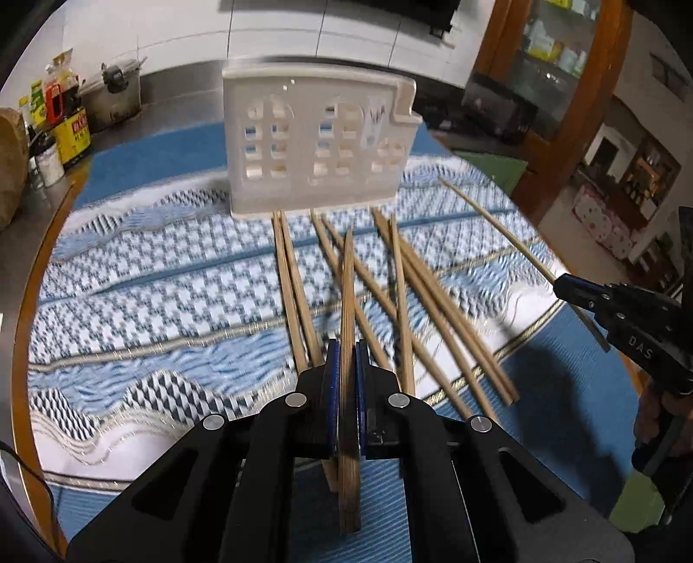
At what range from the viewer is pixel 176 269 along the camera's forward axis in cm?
19.6

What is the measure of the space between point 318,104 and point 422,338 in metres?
0.207

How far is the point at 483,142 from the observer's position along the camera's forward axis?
0.769m

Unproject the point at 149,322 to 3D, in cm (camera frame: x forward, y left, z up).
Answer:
(16.1, 15.3, -3.2)

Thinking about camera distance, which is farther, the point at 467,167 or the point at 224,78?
the point at 467,167

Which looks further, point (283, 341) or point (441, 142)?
point (441, 142)

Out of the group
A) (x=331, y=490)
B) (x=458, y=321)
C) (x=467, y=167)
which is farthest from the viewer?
(x=467, y=167)

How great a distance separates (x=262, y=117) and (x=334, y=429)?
0.212 meters

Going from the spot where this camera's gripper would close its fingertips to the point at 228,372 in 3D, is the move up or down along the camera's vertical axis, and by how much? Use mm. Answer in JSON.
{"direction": "down", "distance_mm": 27}

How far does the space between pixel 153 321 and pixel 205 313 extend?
4.5 centimetres

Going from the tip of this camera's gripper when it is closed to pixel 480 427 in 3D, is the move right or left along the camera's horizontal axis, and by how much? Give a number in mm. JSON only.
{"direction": "right", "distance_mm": 39}

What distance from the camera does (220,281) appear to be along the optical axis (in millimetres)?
201

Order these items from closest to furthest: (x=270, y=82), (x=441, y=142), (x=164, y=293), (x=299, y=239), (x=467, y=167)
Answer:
(x=270, y=82) → (x=164, y=293) → (x=299, y=239) → (x=467, y=167) → (x=441, y=142)

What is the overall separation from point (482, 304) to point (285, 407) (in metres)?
0.225

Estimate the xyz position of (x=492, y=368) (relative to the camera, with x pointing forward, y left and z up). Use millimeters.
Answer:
(196, -122, -75)

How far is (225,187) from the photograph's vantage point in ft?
0.914

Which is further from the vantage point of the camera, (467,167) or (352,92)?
(467,167)

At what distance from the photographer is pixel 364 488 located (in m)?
0.130

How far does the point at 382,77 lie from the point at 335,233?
152 mm

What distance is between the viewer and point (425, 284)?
0.774 ft

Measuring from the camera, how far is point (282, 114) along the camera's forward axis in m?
0.178

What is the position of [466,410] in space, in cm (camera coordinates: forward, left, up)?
(16.9, -8.7, -9.7)

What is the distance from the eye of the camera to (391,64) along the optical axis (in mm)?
861

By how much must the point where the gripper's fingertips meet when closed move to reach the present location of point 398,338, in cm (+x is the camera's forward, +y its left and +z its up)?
(7.1, -3.8, -1.1)

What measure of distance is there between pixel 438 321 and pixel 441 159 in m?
0.358

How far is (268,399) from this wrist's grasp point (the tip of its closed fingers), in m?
0.072

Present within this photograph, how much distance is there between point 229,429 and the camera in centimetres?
6.7
